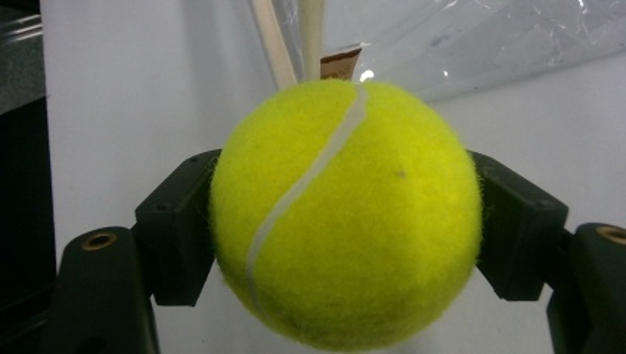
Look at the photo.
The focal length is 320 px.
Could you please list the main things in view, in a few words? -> Tennis ball, black gripper fingers, clear plastic, pale sticks
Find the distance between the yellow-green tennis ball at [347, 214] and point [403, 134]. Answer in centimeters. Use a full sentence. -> Point [403, 134] lies at a distance from the yellow-green tennis ball at [347, 214] of about 2.2 centimeters.
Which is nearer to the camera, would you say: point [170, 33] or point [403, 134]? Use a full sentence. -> The nearer to the camera, of point [170, 33] and point [403, 134], is point [403, 134].
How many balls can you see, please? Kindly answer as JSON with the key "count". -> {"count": 1}
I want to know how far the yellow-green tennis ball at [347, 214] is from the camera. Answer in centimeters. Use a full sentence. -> The distance between the camera and the yellow-green tennis ball at [347, 214] comes out to 6.2 centimeters.
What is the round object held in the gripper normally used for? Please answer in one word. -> Tennis
